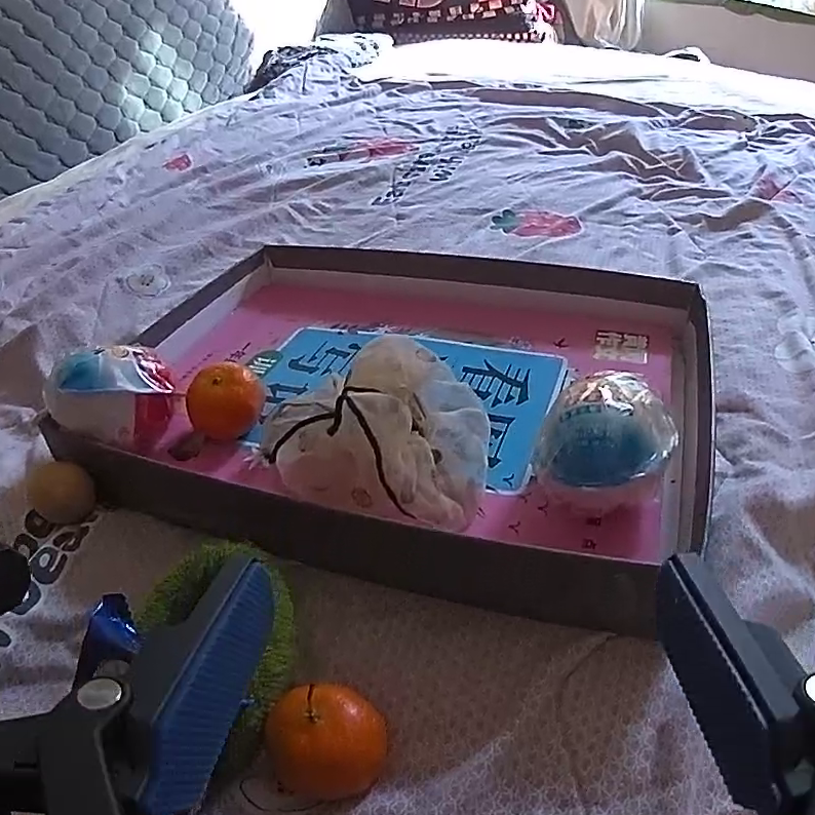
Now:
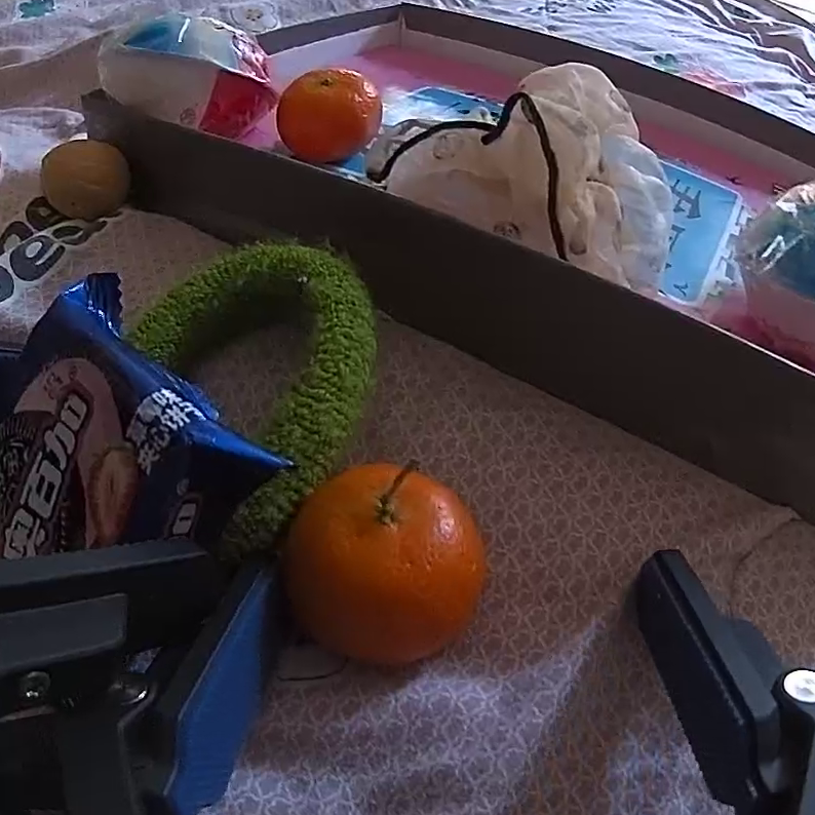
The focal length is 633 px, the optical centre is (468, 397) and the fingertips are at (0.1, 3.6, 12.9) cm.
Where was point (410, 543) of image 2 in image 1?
[335, 729]
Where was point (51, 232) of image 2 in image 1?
[52, 542]
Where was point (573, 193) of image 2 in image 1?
[395, 462]
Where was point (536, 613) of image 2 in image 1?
[429, 742]
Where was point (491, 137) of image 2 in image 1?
[333, 428]
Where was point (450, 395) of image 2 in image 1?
[350, 616]
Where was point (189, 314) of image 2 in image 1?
[171, 601]
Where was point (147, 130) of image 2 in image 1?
[96, 454]
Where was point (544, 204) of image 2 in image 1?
[377, 476]
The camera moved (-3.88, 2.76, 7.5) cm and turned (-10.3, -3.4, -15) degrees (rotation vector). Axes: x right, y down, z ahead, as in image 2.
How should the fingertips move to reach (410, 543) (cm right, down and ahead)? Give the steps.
Match in image 1: (335, 729)
Lens distortion: too large to triangulate
Estimated depth ≈ 10.4 cm
Right of the camera = (x − centre x) × depth ÷ focal length = (410 − 468) × 10.4 ÷ 633 = -1.0 cm
Down from the camera = (y − centre y) × depth ÷ focal length = (543 − 397) × 10.4 ÷ 633 = 2.4 cm
From the fingertips = (right, down, depth) − fingertips = (-1.0, 2.4, 10.4) − (0.1, 3.6, 12.9) = (-1.1, -1.2, -2.5) cm
Between the fingers? maybe
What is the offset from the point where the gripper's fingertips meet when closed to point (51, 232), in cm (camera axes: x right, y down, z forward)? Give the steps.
Match in image 1: (52, 542)
Lens distortion: too large to triangulate
Estimated depth ≈ 16.9 cm
Right of the camera ≈ -13.6 cm
Down from the camera ≈ -5.4 cm
From the fingertips = (right, down, depth) − fingertips = (-13.6, -5.4, 16.9) − (0.1, 3.6, 12.9) = (-13.7, -9.0, 4.0) cm
Between the fingers? no
